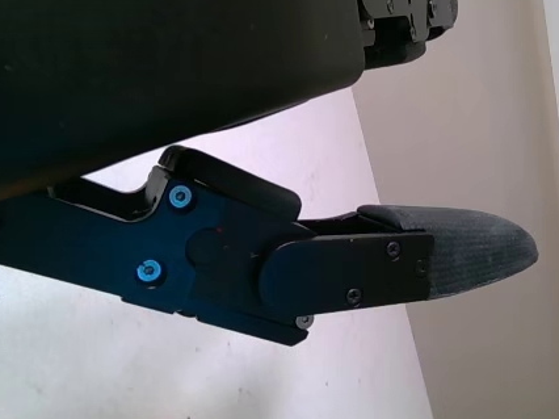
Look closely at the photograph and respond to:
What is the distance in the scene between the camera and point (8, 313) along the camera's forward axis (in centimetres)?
20.3

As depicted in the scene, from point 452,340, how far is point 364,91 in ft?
1.17

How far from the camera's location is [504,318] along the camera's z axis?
0.65 metres

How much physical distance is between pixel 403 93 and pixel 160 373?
43.4cm

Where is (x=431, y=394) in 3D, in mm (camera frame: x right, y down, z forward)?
(219, 267, 735)

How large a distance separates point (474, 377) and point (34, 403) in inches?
24.95

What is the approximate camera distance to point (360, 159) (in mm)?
604

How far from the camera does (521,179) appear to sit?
0.57m

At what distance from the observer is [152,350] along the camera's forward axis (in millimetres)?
267

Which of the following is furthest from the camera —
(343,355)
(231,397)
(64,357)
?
(343,355)

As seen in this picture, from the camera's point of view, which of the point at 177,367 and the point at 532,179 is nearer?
the point at 177,367

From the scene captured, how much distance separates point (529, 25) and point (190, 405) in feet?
1.59

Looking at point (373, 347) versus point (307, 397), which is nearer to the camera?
point (307, 397)

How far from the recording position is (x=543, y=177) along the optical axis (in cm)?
56.6

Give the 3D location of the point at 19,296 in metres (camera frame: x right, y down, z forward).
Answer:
(-0.101, 0.033, 0.208)

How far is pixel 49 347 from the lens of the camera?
0.708ft

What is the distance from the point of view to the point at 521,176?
0.57 m

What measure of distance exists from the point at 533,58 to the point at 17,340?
531 mm

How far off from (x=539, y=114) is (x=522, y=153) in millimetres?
47

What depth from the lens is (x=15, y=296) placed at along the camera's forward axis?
8.13 inches

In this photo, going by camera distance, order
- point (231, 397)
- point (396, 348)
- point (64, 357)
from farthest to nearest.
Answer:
1. point (396, 348)
2. point (231, 397)
3. point (64, 357)

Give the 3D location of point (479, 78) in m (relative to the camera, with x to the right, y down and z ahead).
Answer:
(0.221, -0.145, 0.548)

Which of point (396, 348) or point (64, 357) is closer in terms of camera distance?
point (64, 357)
